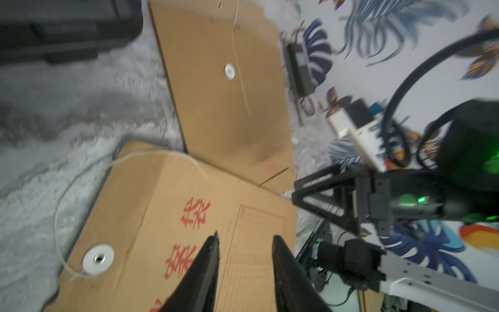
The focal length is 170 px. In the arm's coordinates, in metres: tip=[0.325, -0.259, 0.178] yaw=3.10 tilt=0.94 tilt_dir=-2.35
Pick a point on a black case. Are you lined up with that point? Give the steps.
Black case: pixel (56, 30)
Going straight down, the gripper lands at: (153, 209)
Offset right in the picture ≈ -0.093 m
Offset up in the picture ≈ 0.126 m
Picture right, in the arm's axes = (cos(yaw), sin(yaw)) = (cos(3.10), sin(3.10)) = (-0.999, 0.042)
Picture up, in the arm's axes = (-sin(yaw), cos(yaw)) = (-0.042, -0.999)
Move = offset right * picture right + offset up * picture up = -0.093 * (-0.999, 0.042) + 0.126 * (-0.042, -0.999) = (0.088, -0.130) m
Target = tip + move = (0.325, -0.259) + (0.088, -0.130) = (0.413, -0.389) m
Length of the move = sqrt(0.088^2 + (-0.130)^2) = 0.157 m
Lined up (within 0.02 m)? 0.157 >= 0.02, so no
